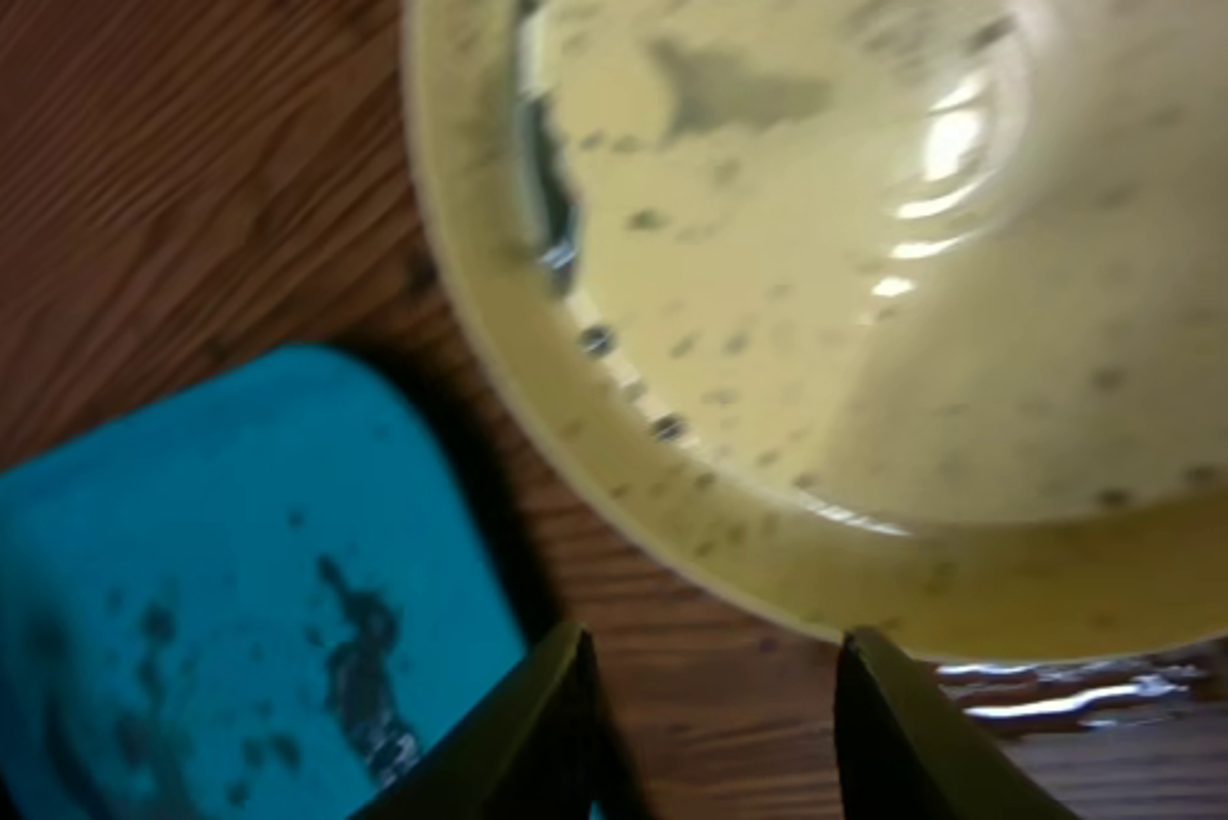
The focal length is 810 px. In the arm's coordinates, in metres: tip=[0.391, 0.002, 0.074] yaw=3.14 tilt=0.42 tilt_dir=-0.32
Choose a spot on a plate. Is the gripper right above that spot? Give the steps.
Plate: at (971, 234)
Where the gripper would land: (859, 450)
Gap right in the image ≈ 0.018 m
Gap up in the image ≈ 0.043 m
Image right, in the arm's axes = (cos(yaw), sin(yaw)) = (cos(3.14), sin(3.14)) = (-1.000, 0.002)
Image up, in the arm's axes = (-sin(yaw), cos(yaw)) = (-0.002, -1.000)
Move = gap right * image right + gap up * image up = 0.018 * (-1.000, 0.002) + 0.043 * (-0.002, -1.000) = (-0.018, -0.043) m
Goal = tip + move = (0.391, 0.002) + (-0.018, -0.043) = (0.373, -0.041) m
Length of the move = sqrt((-0.018)^2 + (-0.043)^2) = 0.047 m
Lined up (within 0.02 m)? 0.047 >= 0.02, so no
